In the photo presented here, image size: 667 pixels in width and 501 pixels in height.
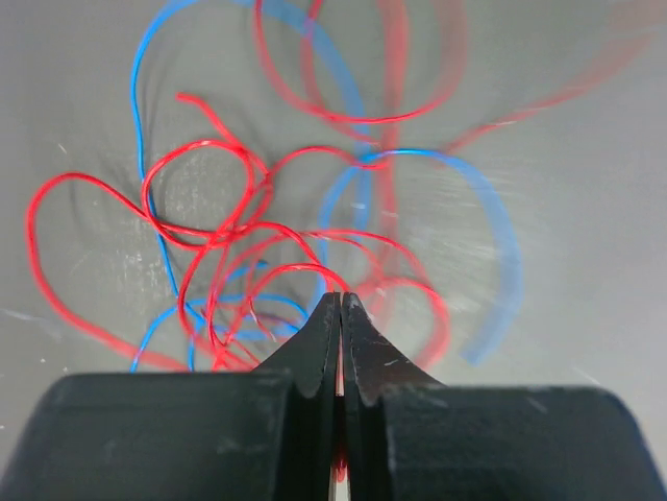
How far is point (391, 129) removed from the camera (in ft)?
0.68

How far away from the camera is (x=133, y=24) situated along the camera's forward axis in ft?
0.61

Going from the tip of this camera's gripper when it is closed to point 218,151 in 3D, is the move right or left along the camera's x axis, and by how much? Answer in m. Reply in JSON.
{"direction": "left", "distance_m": 0.061}

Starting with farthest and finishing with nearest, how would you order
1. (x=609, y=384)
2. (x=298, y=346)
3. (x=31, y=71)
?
(x=609, y=384) → (x=31, y=71) → (x=298, y=346)

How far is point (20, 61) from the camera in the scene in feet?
0.61

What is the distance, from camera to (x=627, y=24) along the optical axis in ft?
0.67

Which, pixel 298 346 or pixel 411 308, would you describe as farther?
pixel 411 308

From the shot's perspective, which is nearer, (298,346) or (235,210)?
(298,346)

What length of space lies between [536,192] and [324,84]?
12.6 cm

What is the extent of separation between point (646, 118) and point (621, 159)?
0.02 metres

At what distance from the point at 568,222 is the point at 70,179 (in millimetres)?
263

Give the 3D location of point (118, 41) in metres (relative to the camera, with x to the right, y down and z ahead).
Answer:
(-0.103, -0.098, 0.187)

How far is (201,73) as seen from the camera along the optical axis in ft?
0.63

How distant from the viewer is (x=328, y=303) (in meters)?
0.13

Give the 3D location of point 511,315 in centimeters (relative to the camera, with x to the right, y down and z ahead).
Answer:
(10.0, 3.7, 23.5)

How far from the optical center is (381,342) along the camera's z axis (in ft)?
0.32

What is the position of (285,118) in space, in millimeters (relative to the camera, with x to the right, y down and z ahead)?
(-27, -66, 201)

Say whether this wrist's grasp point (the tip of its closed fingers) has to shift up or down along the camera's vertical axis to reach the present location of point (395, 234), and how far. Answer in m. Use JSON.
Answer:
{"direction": "up", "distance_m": 0.028}

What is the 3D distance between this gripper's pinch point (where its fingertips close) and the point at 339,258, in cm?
7.2

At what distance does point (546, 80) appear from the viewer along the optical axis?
20.7cm

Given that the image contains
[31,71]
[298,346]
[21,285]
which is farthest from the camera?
[21,285]

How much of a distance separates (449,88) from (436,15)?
0.04m

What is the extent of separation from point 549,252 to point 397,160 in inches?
4.02

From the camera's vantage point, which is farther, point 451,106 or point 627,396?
point 627,396

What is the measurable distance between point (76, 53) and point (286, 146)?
0.10 metres

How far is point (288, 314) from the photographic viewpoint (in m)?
0.22

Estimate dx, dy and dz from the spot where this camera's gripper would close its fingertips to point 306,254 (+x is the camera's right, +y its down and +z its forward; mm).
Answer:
(-18, -18, 68)
